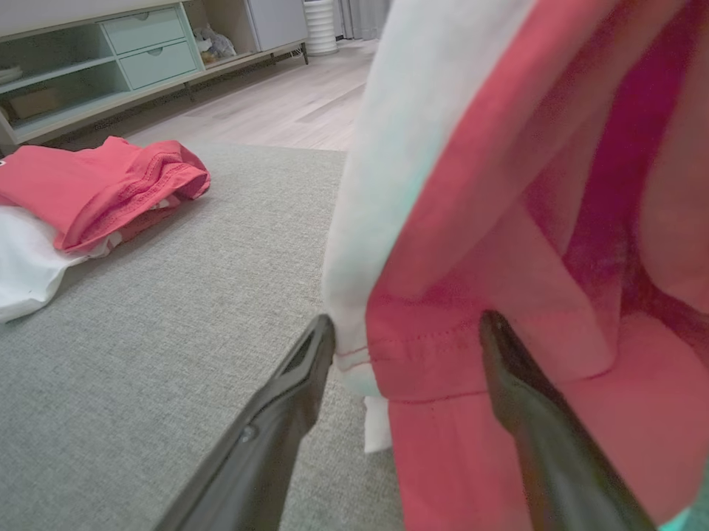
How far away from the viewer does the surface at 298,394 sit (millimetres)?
The camera is 81 millimetres from the surface at 298,394.
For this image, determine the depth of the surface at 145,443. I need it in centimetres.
That's 14.4 centimetres.
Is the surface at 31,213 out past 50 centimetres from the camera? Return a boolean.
False
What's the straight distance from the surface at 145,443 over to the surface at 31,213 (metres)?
They're about 0.214 metres apart.
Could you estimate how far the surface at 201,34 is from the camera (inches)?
About 92.4 inches from the camera.
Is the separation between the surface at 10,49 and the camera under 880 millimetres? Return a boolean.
False
